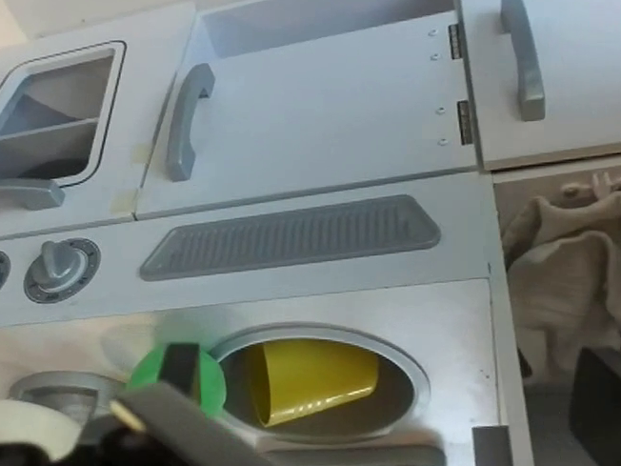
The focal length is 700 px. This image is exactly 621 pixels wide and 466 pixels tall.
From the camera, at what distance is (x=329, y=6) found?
0.700 m

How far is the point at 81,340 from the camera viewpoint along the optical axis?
17.86 inches

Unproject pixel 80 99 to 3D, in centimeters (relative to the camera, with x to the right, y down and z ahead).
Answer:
(-23.3, -13.5, 69.8)

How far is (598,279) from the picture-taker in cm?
44.7

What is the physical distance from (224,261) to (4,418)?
0.605 ft

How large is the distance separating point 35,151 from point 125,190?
0.560ft

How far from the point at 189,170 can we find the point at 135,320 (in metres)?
0.133

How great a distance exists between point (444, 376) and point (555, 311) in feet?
0.273

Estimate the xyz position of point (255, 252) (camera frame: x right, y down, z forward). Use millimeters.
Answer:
(-35, 12, 442)

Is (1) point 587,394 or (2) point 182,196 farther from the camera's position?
(2) point 182,196

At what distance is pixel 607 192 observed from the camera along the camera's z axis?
42.5cm

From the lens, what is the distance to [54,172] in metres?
0.604

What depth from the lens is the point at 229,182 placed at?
0.501m

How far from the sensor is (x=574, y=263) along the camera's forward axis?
44.3 cm

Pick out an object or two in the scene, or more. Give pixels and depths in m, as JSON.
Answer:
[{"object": "oven door", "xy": [140, 106], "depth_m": 0.596}, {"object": "yellow cup", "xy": [325, 374], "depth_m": 0.477}]

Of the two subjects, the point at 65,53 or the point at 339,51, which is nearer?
the point at 339,51

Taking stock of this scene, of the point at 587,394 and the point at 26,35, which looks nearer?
the point at 587,394

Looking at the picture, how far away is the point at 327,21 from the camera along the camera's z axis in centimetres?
71.2
